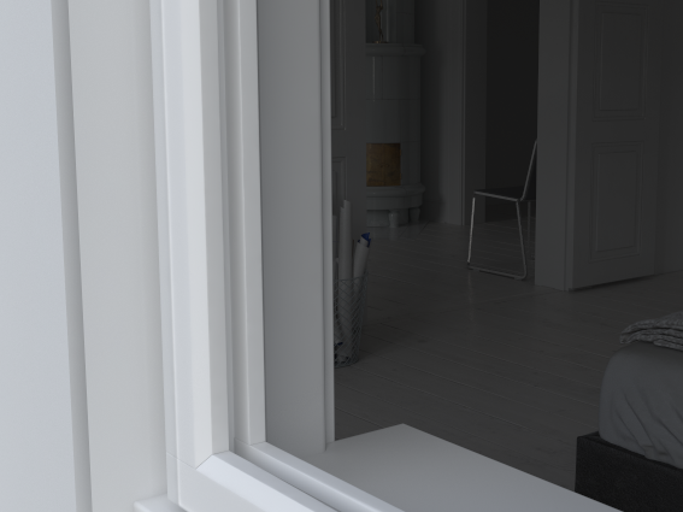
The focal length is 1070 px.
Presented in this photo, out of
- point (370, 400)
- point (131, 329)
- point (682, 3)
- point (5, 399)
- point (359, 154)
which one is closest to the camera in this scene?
point (131, 329)

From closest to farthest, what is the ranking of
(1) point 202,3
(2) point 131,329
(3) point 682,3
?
(1) point 202,3 → (2) point 131,329 → (3) point 682,3

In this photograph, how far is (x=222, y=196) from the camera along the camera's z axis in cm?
65

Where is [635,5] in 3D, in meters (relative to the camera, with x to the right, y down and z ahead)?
(1.53, -1.31, 5.45)

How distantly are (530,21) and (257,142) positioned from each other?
8.98 m

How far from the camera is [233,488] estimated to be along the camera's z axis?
642 millimetres

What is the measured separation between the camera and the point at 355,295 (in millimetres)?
4239

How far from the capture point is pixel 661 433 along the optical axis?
84.2 inches

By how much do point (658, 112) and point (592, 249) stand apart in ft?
2.84

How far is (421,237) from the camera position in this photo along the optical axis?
24.3 ft

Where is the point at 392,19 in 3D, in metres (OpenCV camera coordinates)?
(0.37, -1.72, 7.74)

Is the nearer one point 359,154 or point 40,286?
point 40,286

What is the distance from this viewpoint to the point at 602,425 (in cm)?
231

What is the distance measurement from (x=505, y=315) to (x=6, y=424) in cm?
375

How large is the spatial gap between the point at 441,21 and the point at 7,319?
22.7ft

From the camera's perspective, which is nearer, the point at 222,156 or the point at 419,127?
the point at 222,156

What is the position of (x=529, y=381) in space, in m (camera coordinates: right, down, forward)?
(0.69, 0.46, 3.89)

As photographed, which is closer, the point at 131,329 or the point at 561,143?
the point at 131,329

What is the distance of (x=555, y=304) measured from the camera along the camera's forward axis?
5208 millimetres

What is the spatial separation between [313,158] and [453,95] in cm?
729

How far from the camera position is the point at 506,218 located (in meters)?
8.39

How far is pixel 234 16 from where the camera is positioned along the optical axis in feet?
2.13

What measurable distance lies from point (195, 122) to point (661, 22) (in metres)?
5.40
